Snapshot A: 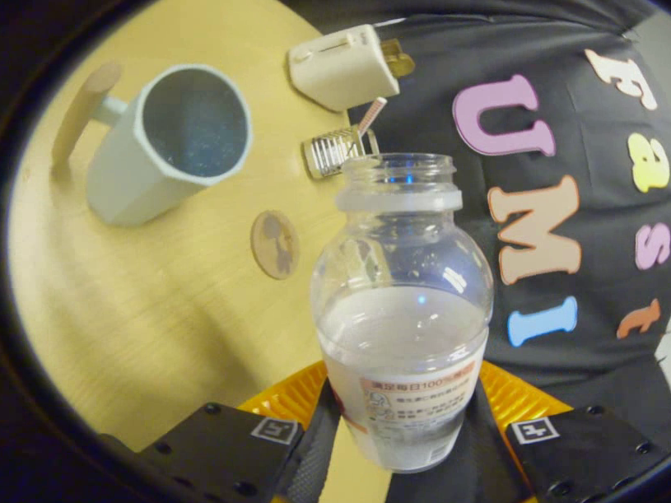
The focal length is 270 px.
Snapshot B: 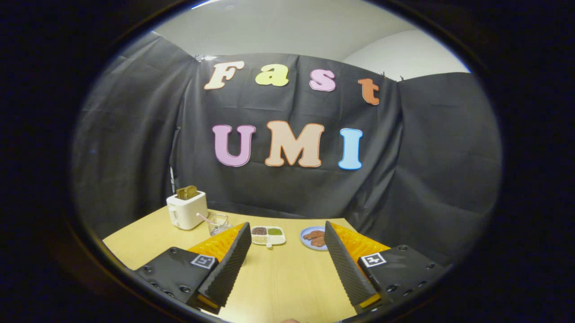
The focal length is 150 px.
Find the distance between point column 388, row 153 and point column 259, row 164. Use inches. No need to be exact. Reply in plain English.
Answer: The Euclidean distance from point column 388, row 153 to point column 259, row 164 measures 34 inches.
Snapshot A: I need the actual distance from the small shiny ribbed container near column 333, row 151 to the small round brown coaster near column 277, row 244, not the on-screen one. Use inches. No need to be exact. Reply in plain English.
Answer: A string stretched from the small shiny ribbed container near column 333, row 151 to the small round brown coaster near column 277, row 244 would measure 8 inches.
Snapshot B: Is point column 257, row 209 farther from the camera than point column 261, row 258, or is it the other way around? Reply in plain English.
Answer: Of point column 257, row 209 and point column 261, row 258, the one farther from the camera is point column 257, row 209.
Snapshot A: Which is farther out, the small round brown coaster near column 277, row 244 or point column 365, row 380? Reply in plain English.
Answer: Of the pair the small round brown coaster near column 277, row 244 and point column 365, row 380, the one farther out is the small round brown coaster near column 277, row 244.
